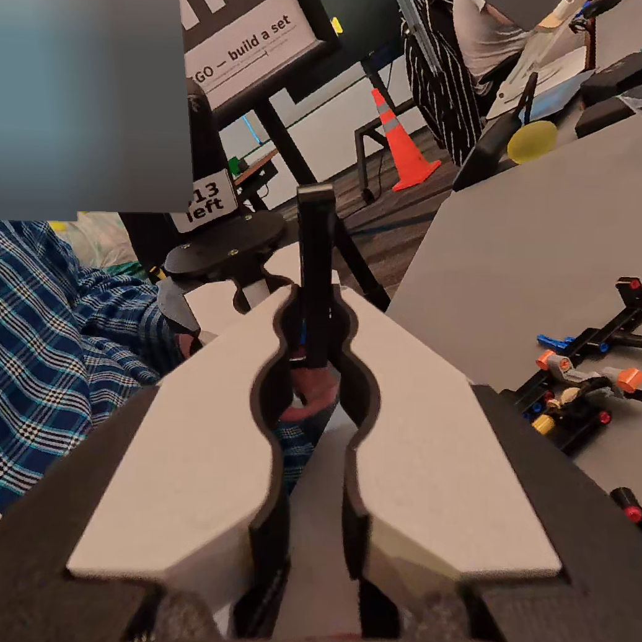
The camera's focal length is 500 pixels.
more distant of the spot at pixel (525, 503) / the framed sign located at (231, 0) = framed sign located at (231, 0)
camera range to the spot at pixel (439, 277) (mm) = 447
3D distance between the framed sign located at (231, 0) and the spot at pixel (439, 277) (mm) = 437
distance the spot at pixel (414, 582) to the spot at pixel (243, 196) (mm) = 3247
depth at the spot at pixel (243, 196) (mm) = 3169
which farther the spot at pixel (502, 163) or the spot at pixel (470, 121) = spot at pixel (470, 121)
